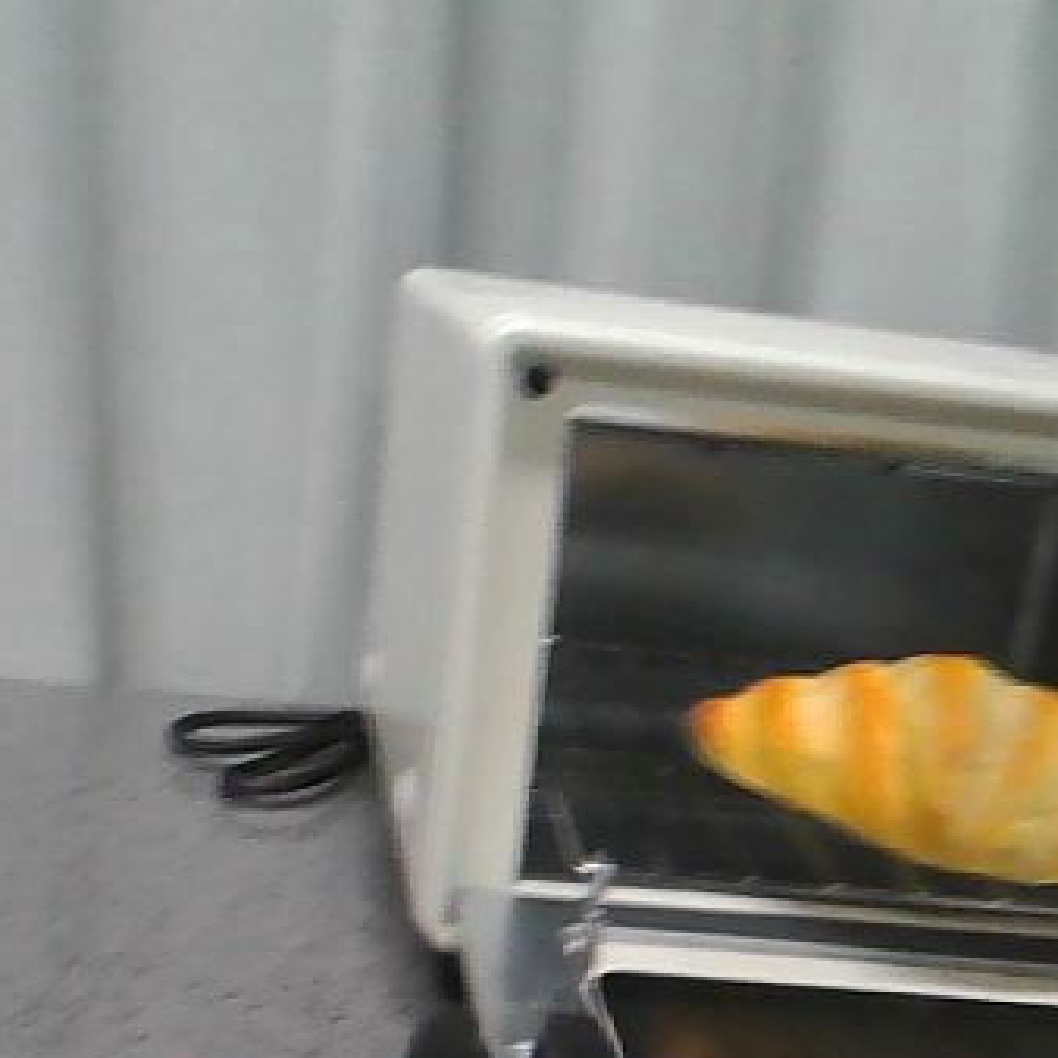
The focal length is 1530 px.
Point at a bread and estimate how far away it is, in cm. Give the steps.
Position in the image: (956, 765)
Edges: (947, 867), (1019, 683)
Apparent size = sqrt((1019 - 947)**2 + (867 - 683)**2) = 198 px
Actual size ~ 5.6 cm
Depth = focal length * actual size / apparent size = 1530 * 5.6 / 198 = 43.3 cm
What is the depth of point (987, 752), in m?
0.41
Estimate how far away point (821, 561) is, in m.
0.68
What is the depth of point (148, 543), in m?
0.70
